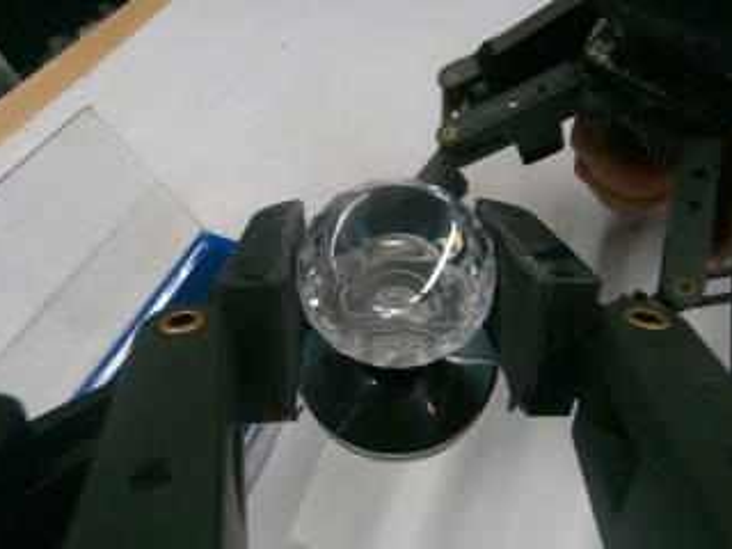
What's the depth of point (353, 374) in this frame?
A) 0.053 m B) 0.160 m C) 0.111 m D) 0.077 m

C) 0.111 m

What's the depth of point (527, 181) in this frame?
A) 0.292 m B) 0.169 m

A) 0.292 m

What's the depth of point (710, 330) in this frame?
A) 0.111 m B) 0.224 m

B) 0.224 m

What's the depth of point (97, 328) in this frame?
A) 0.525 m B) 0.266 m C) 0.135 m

B) 0.266 m

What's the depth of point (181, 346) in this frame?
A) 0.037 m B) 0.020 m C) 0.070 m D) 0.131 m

C) 0.070 m

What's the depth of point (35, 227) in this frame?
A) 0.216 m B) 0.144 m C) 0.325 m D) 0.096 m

A) 0.216 m

